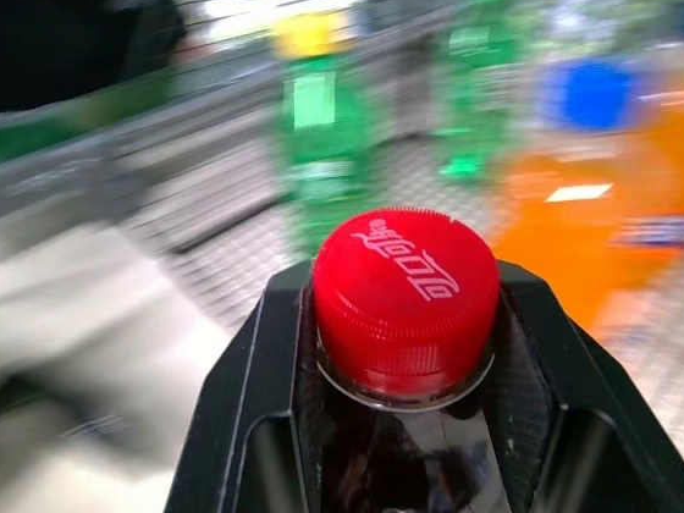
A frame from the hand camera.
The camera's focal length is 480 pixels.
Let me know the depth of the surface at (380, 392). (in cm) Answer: 7.2 cm, roughly.
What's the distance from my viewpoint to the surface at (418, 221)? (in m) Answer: Maybe 0.085 m.
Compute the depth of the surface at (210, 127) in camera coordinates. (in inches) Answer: It's 17.1 in away.
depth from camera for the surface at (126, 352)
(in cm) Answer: It's roughly 29.4 cm from the lens.
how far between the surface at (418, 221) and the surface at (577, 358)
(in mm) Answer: The distance is about 34 mm.
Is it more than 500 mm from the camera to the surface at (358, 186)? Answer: no
